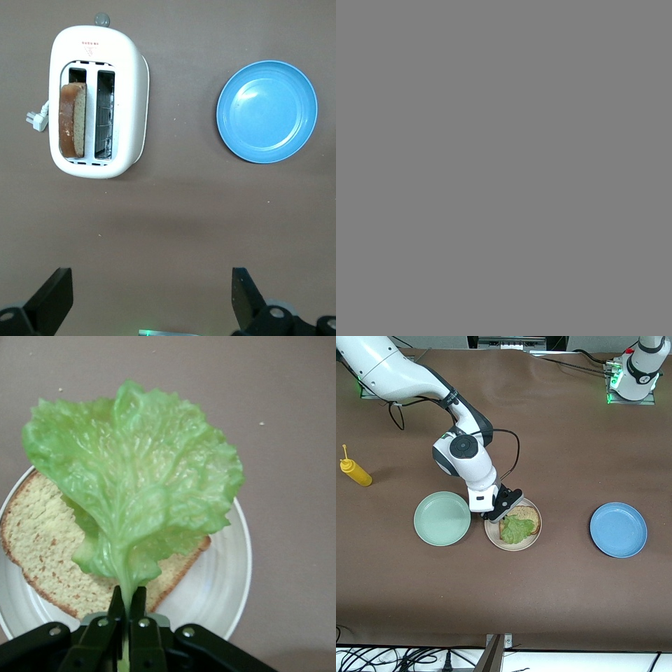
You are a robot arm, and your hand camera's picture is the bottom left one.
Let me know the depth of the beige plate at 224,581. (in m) Maybe 0.21 meters.
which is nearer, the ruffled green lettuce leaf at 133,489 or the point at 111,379 the ruffled green lettuce leaf at 133,489
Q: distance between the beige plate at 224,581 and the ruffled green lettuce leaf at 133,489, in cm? That's roughly 12 centimeters.
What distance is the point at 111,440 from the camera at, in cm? Roughly 13 centimeters.
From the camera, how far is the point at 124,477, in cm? It's 13 centimeters away.
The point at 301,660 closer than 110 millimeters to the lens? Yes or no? no
